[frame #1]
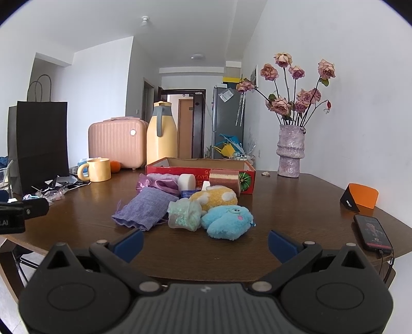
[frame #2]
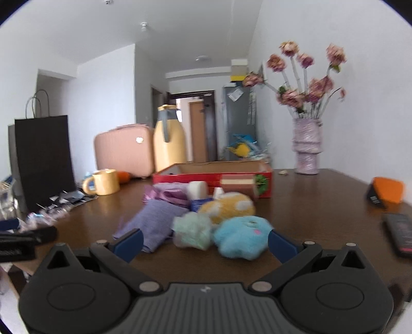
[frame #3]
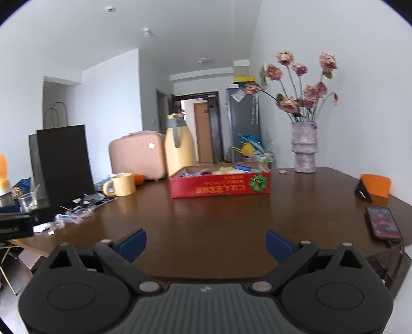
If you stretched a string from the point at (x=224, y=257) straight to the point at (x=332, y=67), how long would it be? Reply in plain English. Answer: The distance from the point at (x=224, y=257) to the point at (x=332, y=67) is 76.8 cm.
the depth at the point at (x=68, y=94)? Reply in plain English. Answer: From the viewpoint of this photo, the point at (x=68, y=94) is 297.4 cm away.
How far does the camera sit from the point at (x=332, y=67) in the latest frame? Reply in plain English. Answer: The point at (x=332, y=67) in the latest frame sits 51.8 cm from the camera.
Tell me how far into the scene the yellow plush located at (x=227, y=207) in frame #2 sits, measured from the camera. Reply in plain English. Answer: The range from the camera to the yellow plush located at (x=227, y=207) in frame #2 is 33.3 cm.
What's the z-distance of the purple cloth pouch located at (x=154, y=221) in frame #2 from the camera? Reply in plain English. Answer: The estimated depth of the purple cloth pouch located at (x=154, y=221) in frame #2 from the camera is 33.1 cm.
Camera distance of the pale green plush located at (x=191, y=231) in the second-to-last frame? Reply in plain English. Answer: The estimated depth of the pale green plush located at (x=191, y=231) in the second-to-last frame from the camera is 28.2 cm.
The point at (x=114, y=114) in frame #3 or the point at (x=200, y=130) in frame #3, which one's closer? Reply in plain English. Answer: Comparing the point at (x=200, y=130) in frame #3 and the point at (x=114, y=114) in frame #3, the smaller distance from the camera belongs to the point at (x=114, y=114) in frame #3.
